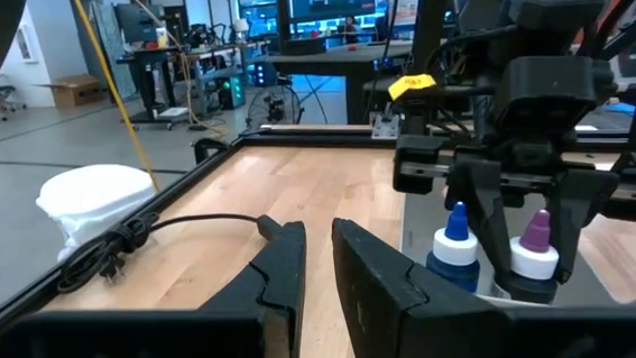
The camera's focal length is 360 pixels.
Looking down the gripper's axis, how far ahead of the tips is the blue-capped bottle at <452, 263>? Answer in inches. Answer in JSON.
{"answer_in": 5}

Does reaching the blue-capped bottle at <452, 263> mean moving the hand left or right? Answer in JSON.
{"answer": "right"}

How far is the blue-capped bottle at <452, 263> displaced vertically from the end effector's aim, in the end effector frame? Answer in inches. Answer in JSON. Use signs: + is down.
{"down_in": 4}

